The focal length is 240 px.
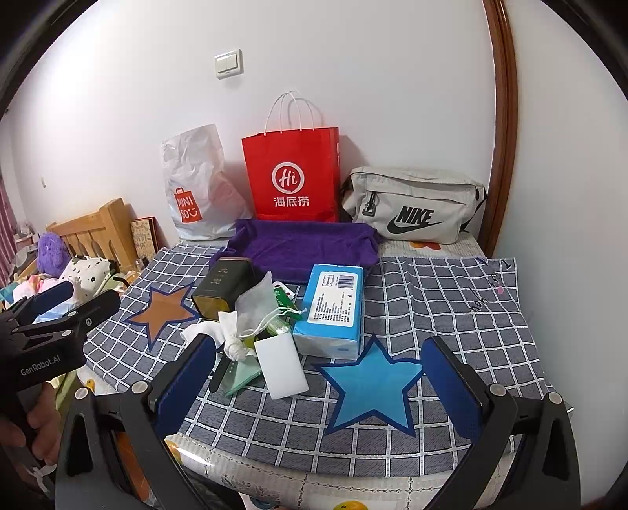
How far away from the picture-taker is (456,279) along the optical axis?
1.519ft

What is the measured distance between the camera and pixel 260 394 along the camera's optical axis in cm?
29.5

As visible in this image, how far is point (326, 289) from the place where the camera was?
38.2 cm

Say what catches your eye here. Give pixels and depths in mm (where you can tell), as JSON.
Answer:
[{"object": "tissue pack", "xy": [332, 304], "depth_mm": 355}, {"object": "white glove", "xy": [196, 332]}]

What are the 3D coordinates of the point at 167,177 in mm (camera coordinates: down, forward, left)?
(-243, 532, 413)

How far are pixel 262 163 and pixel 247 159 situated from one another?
4.5 centimetres

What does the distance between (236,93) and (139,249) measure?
80.5 cm

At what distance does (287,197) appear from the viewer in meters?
0.611

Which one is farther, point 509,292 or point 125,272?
point 125,272

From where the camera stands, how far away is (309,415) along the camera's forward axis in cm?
27.0

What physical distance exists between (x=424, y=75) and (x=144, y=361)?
92.2cm

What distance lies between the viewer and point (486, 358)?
11.71 inches

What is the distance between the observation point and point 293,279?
473 mm

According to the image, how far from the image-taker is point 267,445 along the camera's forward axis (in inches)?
9.17

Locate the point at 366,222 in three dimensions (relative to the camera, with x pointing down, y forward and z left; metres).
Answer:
(-0.112, 0.597, -0.120)

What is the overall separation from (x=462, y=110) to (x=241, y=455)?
880 mm

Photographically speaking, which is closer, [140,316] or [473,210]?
[140,316]

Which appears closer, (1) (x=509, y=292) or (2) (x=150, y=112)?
(1) (x=509, y=292)
